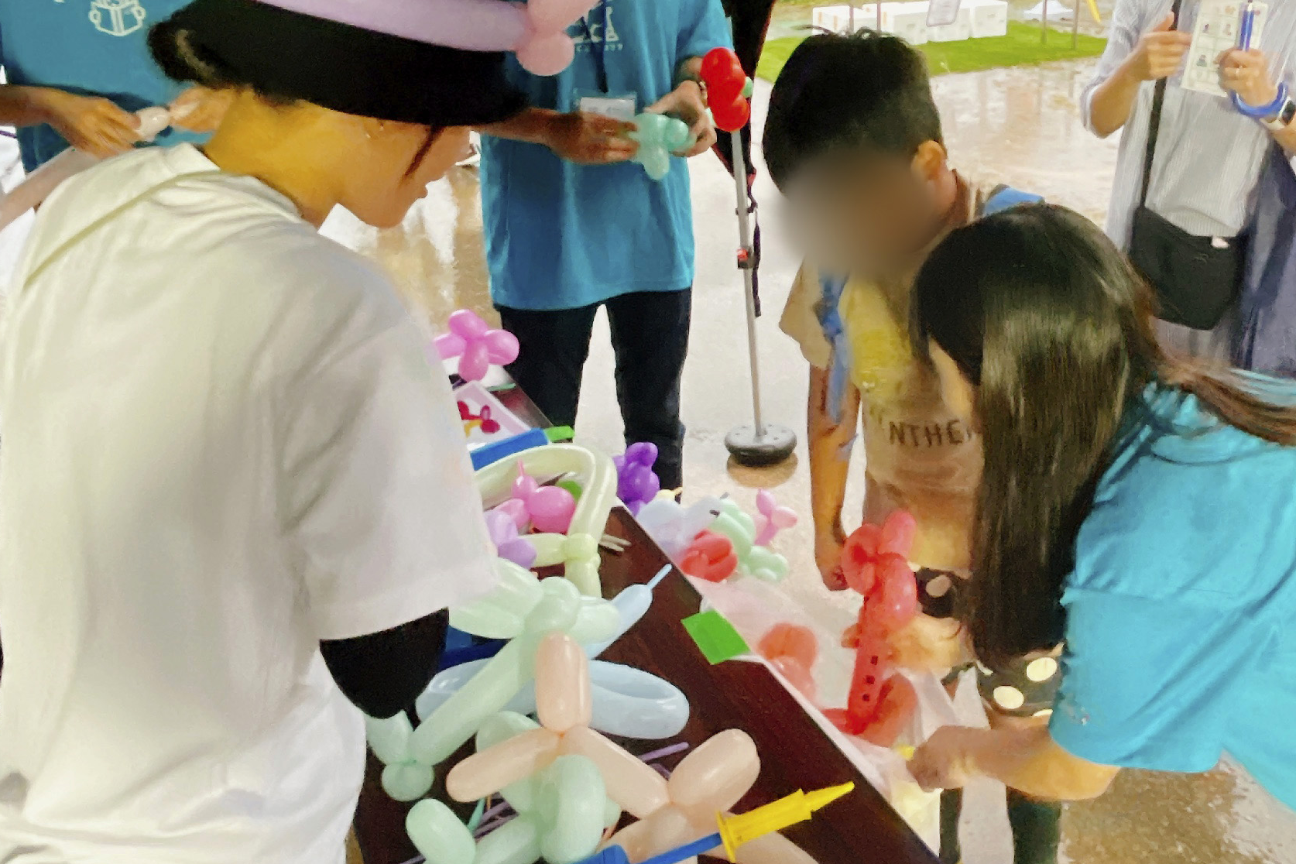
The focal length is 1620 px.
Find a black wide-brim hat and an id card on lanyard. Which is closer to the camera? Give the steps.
Black wide-brim hat: pixel (344, 46), depth ≈ 124.7 cm
Id card on lanyard: pixel (591, 39), depth ≈ 249.1 cm
Depths: 124.7 < 249.1
Closer: black wide-brim hat
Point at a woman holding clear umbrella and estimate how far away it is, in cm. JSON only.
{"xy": [1225, 101], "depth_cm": 243.9}
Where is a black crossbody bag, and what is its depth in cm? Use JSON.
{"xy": [1180, 252], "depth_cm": 249.4}
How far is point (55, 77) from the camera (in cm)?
238.9
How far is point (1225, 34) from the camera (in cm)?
242.6
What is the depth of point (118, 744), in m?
1.28
